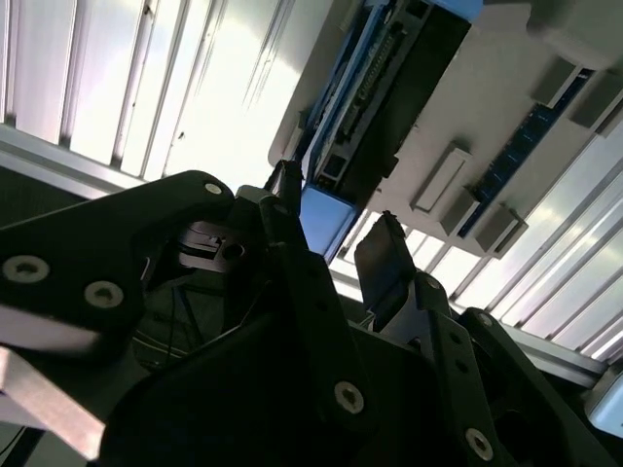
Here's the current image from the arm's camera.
What's the z-distance of the spot at pixel <606, 373> from the camera?
A. 15.8 inches
B. 11.2 inches
A.
From the camera's point of view, which is nearer: the spot at pixel <248, 208> or the spot at pixel <503, 47>?
A. the spot at pixel <503, 47>
B. the spot at pixel <248, 208>
B.
What's the camera depth reading for the spot at pixel <354, 85>?
A. 5.3 inches
B. 8.6 inches
A.
Work out how far the spot at pixel <190, 17> is from the camera's viewpoint.
A. 9.9 inches
B. 15.1 inches
A.
Is the distance from the camera to the spot at pixel <107, 278> greater than the distance to the spot at pixel <34, 128>?
A. Yes
B. No
B.
Let me check the distance from the spot at pixel <354, 85> to the spot at pixel <606, 373>.
A. 17.6 inches
B. 8.0 inches
C. 1.7 inches
D. 3.7 inches
A.
